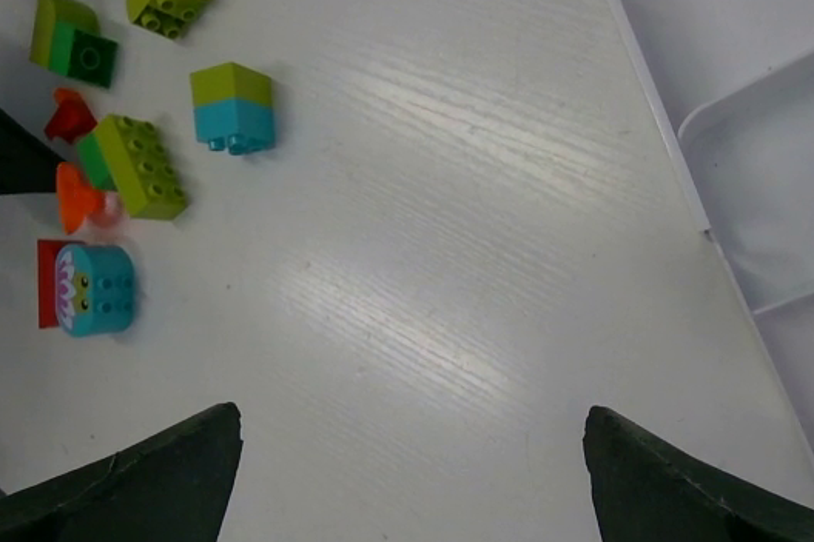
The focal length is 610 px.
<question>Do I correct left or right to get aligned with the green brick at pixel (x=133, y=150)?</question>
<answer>The green brick at pixel (x=133, y=150)? left.</answer>
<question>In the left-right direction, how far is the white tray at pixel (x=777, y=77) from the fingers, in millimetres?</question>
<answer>Something like 135mm right.</answer>
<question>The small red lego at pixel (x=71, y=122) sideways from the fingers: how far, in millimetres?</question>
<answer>Something like 244mm left.</answer>
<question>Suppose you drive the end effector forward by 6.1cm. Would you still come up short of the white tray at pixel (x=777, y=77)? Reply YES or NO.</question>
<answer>YES.</answer>
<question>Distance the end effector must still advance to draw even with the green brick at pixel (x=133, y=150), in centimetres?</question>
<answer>Estimated 24.5cm.</answer>
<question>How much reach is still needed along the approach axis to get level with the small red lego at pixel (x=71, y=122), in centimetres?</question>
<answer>Approximately 29.6cm.</answer>
